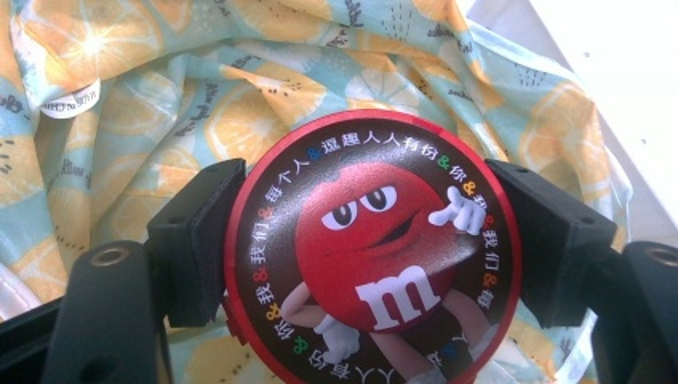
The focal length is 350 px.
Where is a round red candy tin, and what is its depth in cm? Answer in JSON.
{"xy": [373, 248], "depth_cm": 8.2}
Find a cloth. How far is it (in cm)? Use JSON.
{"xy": [199, 76], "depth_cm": 16.4}
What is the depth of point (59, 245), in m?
0.112
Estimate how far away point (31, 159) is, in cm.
10.7
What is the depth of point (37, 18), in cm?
11.6
